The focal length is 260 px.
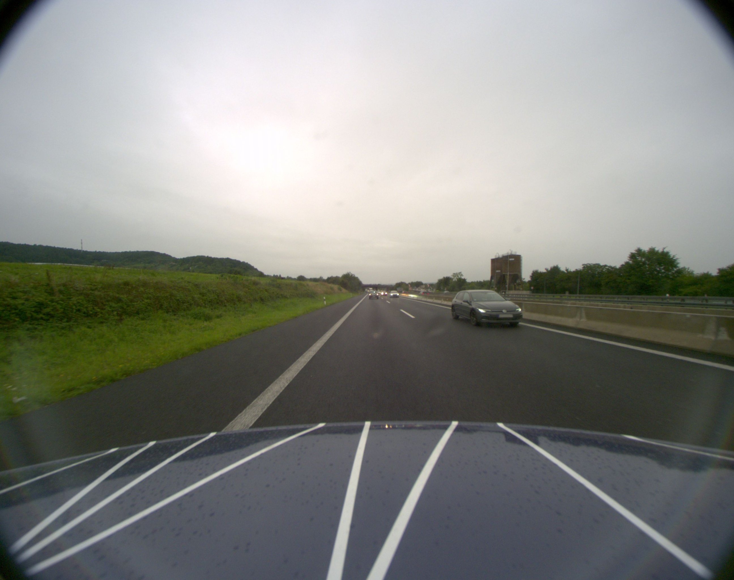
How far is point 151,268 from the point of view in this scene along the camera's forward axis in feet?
70.3

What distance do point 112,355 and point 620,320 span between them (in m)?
14.7

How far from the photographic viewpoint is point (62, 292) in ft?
28.6

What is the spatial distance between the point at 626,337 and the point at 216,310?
18.3m

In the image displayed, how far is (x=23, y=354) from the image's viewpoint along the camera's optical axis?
247 inches

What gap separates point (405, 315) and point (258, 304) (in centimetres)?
1235

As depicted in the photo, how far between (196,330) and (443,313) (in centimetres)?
1380

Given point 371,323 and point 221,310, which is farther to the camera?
point 221,310

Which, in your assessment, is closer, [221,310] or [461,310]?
[461,310]

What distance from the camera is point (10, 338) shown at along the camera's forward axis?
22.0 ft

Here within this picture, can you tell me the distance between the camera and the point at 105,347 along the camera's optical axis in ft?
25.4

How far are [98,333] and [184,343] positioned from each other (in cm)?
248

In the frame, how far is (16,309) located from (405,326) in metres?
12.4

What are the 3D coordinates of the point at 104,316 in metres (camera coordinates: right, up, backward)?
(-9.54, -0.85, -9.33)

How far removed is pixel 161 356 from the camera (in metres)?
7.20

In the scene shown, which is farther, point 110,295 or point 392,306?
point 392,306

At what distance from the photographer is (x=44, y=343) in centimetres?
695

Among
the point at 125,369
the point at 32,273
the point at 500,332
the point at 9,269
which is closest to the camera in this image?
the point at 125,369

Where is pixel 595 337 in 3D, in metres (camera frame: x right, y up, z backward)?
(7.18, -1.40, -8.15)

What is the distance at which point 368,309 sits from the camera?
2252 cm

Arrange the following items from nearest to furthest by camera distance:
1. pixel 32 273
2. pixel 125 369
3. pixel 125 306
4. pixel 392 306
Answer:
pixel 125 369
pixel 125 306
pixel 32 273
pixel 392 306

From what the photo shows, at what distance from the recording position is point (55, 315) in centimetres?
794

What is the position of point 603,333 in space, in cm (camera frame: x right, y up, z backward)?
(728, -126, -797)
